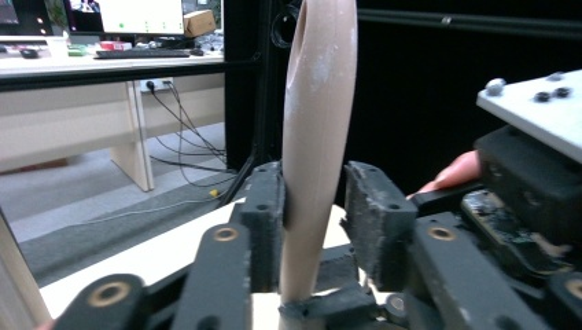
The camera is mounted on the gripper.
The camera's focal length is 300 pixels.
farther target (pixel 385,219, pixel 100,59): Pixel 100,59
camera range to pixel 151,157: 188.0 cm
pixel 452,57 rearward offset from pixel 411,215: 82.9 cm
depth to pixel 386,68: 105.1 cm
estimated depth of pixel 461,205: 15.0 cm
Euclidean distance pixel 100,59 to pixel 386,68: 119.1 cm
